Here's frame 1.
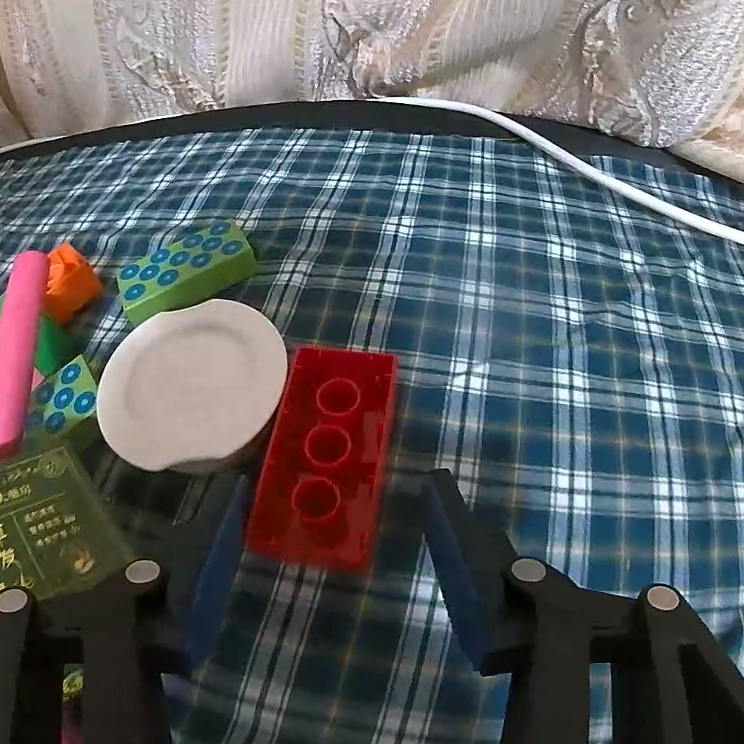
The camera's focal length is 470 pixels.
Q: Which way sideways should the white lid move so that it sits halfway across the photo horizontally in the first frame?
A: right
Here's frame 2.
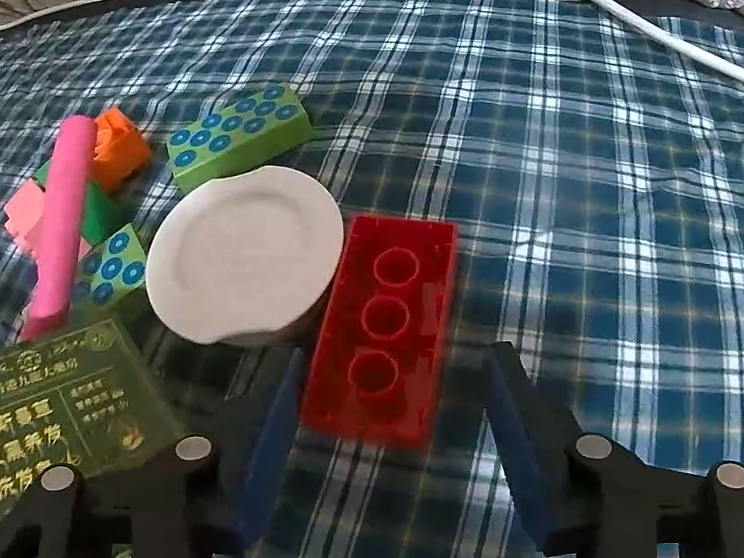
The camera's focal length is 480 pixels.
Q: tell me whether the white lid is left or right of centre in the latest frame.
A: left
